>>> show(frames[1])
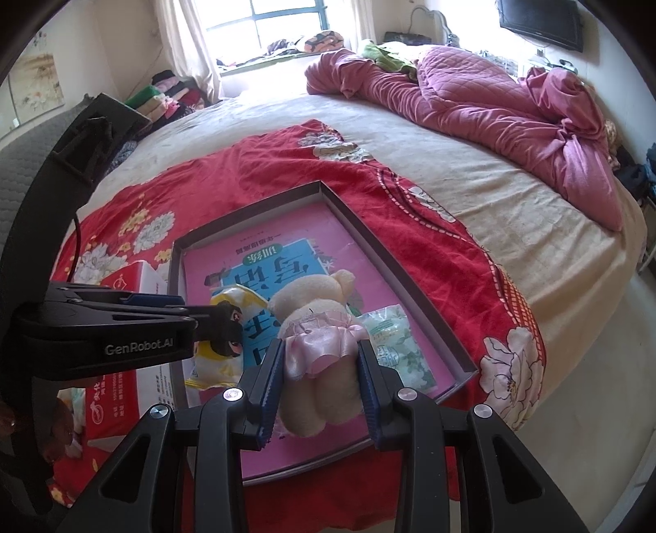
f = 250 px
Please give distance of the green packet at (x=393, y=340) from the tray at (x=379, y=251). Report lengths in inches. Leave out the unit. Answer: 3.9
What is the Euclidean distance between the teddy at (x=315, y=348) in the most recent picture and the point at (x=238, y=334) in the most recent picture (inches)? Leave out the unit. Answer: 4.9
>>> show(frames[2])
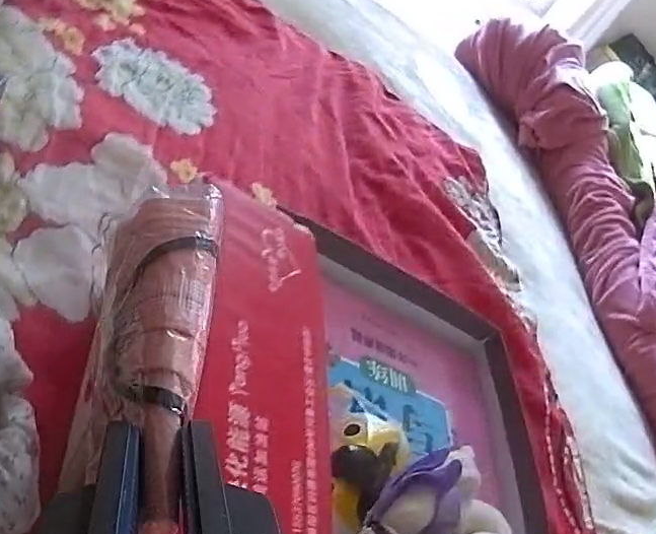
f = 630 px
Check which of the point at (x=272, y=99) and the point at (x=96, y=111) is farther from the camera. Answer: point at (x=272, y=99)
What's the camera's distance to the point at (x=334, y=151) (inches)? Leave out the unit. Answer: 21.9
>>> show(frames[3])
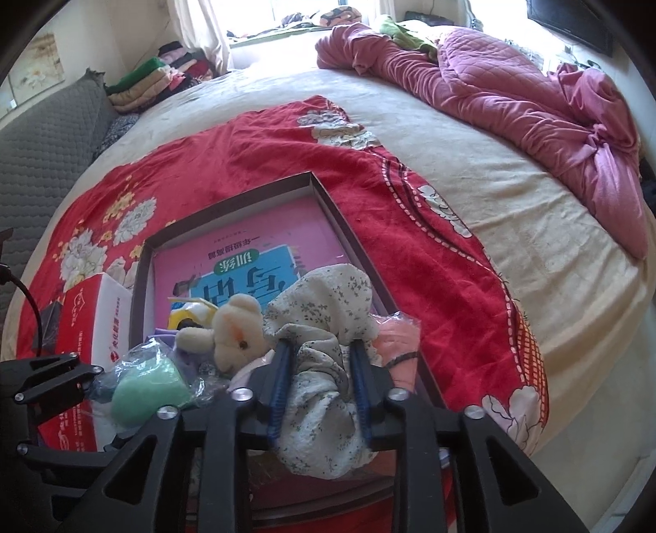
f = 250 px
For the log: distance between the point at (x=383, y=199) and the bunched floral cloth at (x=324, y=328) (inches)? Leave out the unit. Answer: 8.1
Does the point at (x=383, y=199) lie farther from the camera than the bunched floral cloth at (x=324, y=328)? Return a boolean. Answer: true
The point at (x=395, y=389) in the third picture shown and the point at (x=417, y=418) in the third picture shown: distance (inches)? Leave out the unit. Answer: 0.6
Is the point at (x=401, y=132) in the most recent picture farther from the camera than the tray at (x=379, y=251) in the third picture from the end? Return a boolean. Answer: true
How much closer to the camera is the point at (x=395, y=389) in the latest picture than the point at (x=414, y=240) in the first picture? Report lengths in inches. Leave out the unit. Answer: 7.5
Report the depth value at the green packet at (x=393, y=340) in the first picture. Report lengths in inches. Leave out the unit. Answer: 7.2
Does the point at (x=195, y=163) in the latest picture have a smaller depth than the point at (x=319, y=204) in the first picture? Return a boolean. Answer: false
